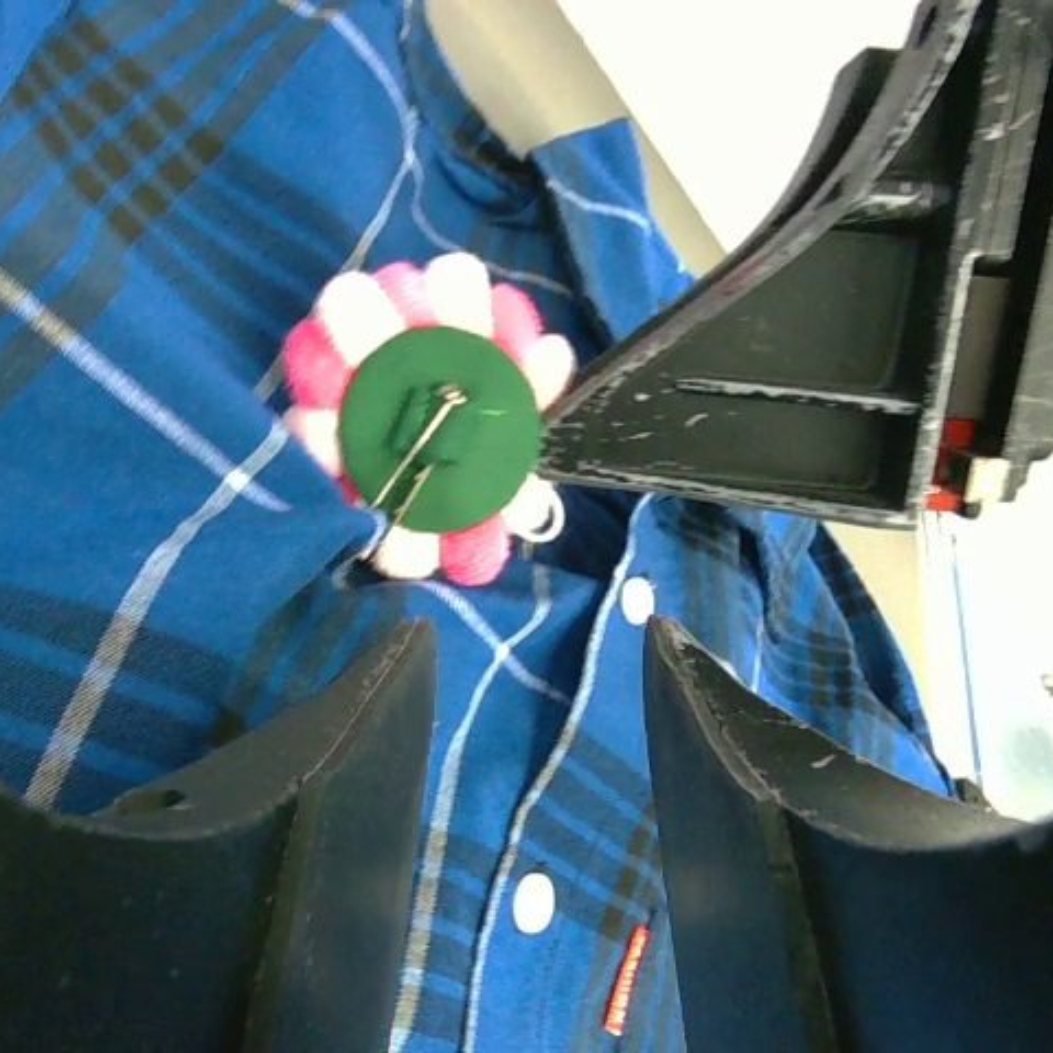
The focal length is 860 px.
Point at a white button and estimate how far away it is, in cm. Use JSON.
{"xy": [534, 898], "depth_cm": 19.4}
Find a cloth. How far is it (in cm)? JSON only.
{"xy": [86, 569], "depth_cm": 13.5}
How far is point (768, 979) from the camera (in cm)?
7.1
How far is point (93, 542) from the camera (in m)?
0.137
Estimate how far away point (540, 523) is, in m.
0.200
